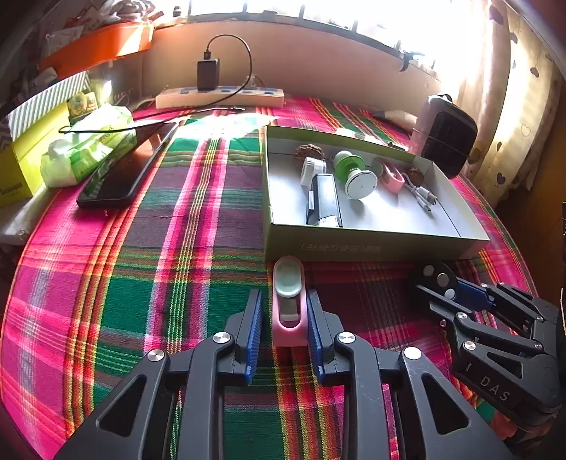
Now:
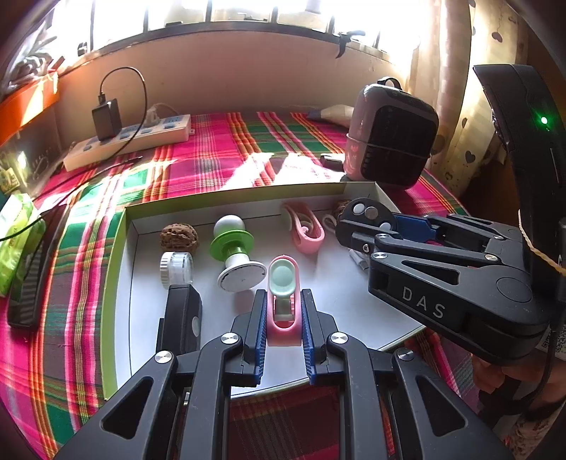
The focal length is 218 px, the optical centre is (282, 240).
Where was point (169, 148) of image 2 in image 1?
[269, 109]
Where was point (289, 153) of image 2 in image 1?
[366, 135]
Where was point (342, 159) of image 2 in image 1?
[405, 148]
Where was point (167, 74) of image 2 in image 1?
[260, 53]
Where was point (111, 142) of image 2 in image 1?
[211, 92]
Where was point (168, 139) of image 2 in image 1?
[267, 103]
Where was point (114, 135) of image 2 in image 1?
[213, 88]
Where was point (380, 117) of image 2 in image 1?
[438, 119]
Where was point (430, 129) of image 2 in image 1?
[471, 135]
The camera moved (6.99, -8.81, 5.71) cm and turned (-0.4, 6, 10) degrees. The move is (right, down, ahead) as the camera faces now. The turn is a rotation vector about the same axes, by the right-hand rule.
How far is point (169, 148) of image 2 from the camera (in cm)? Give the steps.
Same point in image 1: (269, 109)
Lens distortion: too large to triangulate
Depth by eye ≈ 27.8 cm
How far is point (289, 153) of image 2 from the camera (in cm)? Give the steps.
Same point in image 1: (366, 135)
Lens distortion: too large to triangulate
Depth by eye ≈ 29.8 cm
